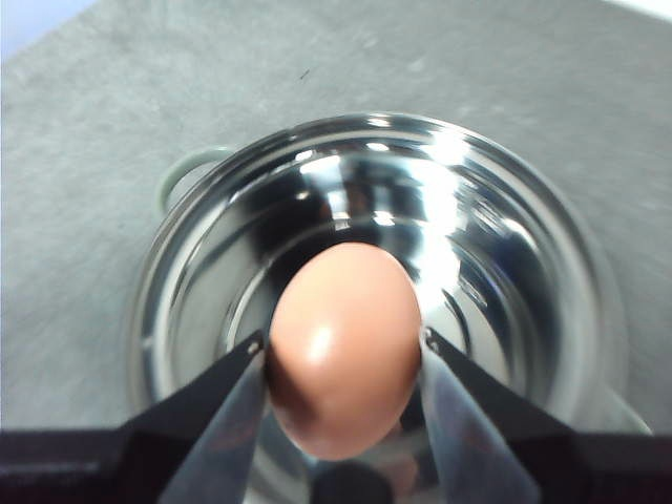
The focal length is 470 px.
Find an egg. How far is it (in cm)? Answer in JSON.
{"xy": [343, 351], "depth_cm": 10.9}
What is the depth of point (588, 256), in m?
0.227
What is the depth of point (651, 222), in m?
0.380
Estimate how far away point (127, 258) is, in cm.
42.2
